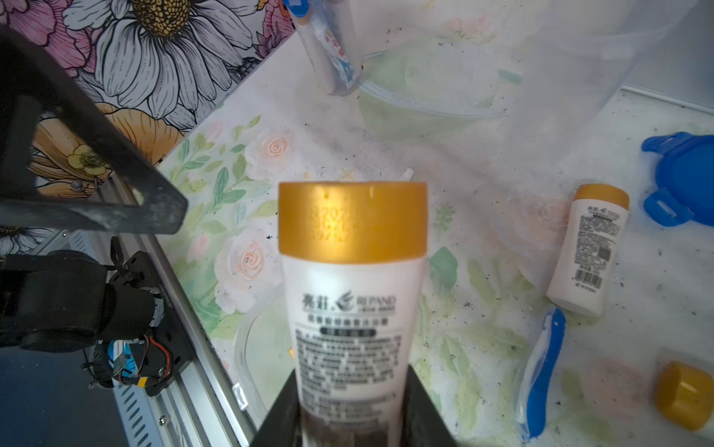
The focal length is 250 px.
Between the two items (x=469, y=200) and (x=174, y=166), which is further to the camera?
(x=174, y=166)

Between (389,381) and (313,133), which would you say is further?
(313,133)

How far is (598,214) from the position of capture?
230 mm

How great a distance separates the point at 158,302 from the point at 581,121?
0.56 m

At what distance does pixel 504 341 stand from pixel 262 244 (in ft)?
0.97

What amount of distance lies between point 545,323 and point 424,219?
0.24 m

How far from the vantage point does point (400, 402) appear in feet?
0.23

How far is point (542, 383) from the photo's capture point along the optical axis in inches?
8.72

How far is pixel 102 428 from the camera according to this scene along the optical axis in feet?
1.03

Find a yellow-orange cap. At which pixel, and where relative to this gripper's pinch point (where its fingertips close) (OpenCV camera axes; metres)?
(353, 224), offset (0.000, -0.053, -0.035)

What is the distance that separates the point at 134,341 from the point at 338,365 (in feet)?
1.25

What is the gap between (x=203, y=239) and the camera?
36.8cm

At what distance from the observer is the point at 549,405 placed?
21.6cm

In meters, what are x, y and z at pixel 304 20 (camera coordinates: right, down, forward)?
(-0.057, -0.249, 0.314)

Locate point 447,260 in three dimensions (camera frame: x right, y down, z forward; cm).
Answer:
(10.7, 2.8, 27.4)

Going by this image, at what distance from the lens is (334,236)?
0.197ft

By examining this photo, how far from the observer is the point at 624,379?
0.21 meters

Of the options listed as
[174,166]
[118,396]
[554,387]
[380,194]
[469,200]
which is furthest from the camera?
[174,166]
